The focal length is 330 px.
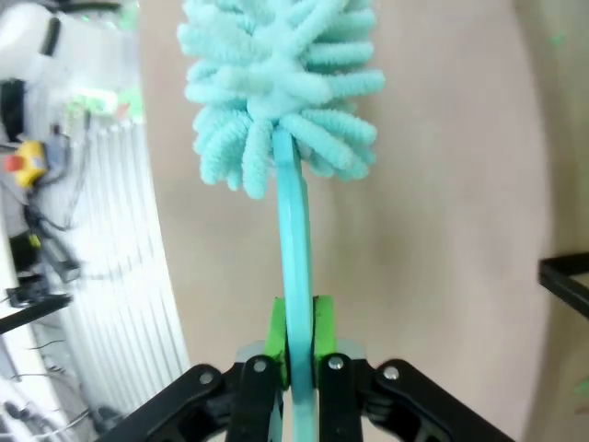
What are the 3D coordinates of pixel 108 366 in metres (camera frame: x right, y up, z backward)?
(-0.420, -0.316, -0.628)

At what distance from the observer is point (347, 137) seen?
0.101 m

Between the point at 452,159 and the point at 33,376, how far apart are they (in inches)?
37.32

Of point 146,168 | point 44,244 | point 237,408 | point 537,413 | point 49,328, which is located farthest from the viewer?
point 49,328

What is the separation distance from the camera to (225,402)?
9.1 centimetres

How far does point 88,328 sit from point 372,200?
2.182ft

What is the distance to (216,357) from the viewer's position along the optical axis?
37.4 cm

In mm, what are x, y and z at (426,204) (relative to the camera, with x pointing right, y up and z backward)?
(122, 21, -292)

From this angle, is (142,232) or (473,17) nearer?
(473,17)

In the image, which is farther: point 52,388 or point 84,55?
point 52,388

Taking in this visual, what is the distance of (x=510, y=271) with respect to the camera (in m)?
0.279

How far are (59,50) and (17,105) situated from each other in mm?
436

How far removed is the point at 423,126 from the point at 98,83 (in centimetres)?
48.3

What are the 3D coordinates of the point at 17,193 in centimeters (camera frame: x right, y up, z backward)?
(-65.1, 7.9, -58.8)

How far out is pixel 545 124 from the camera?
0.814ft

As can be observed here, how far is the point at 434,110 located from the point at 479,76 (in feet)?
0.196

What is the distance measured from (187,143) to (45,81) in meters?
0.307

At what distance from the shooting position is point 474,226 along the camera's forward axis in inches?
11.14

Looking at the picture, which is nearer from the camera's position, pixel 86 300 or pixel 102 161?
pixel 102 161

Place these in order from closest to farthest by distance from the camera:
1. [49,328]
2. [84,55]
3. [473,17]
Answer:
[473,17] < [84,55] < [49,328]

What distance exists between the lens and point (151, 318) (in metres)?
0.566

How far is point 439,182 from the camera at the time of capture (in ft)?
0.938

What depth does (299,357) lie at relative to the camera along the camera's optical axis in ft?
0.371
